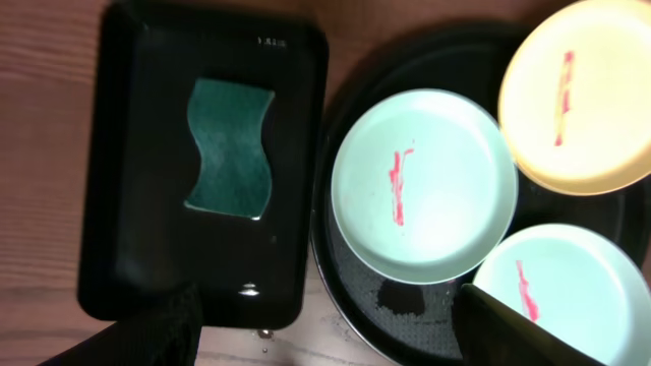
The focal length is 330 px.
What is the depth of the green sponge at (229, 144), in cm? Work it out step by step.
True size ~ 11.4 cm
Edge pixels: (227, 214), (231, 83)
Apparent size = sqrt((231 - 227)**2 + (214 - 83)**2) = 131 px
Depth = focal length * true size / apparent size = 330 * 11.4 / 131 = 28.7 cm
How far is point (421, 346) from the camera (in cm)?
33.9
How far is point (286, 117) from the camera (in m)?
0.32
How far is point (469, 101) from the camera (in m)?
0.34
